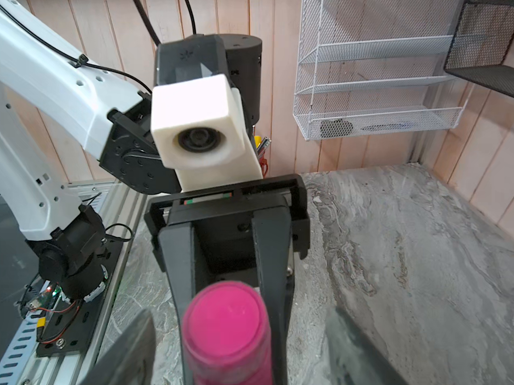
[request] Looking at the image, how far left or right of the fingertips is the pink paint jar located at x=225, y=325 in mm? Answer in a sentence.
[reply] To line the gripper up with the pink paint jar located at x=225, y=325, it needs to move 7 millimeters to the left.
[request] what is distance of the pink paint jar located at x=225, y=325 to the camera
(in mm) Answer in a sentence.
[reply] The pink paint jar located at x=225, y=325 lies at roughly 90 millimeters from the camera.
